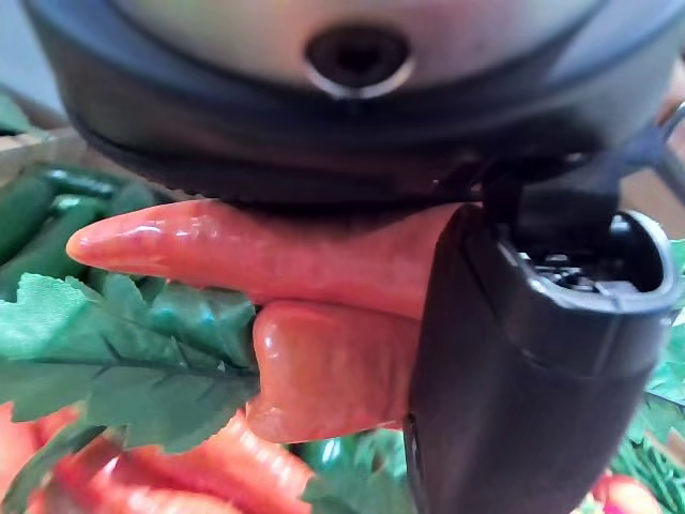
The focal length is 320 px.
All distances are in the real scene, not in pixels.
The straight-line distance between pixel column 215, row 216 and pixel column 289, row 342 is 3.7 centimeters.
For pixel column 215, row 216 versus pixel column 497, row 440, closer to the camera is pixel column 497, row 440.
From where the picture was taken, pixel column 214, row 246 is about 8.1 centimeters away.
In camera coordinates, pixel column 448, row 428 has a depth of 6.9 centimeters.
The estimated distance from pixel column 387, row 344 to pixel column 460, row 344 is 2.6 centimeters.
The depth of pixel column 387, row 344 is 8.6 centimeters.
